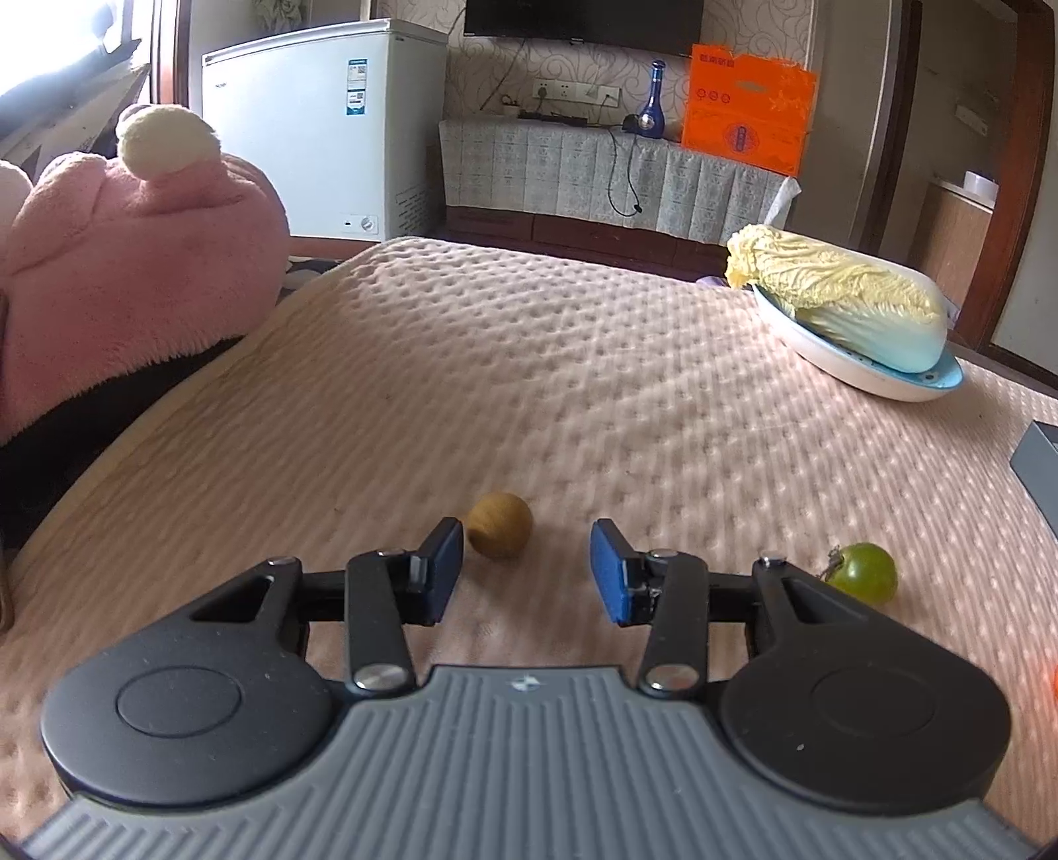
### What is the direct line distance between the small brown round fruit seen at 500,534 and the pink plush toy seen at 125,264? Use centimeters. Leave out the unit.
22.3

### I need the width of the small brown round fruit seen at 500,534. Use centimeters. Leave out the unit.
2.4

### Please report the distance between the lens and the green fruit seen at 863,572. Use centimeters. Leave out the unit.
15.0

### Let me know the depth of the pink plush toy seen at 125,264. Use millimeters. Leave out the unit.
176

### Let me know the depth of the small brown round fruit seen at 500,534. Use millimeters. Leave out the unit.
167

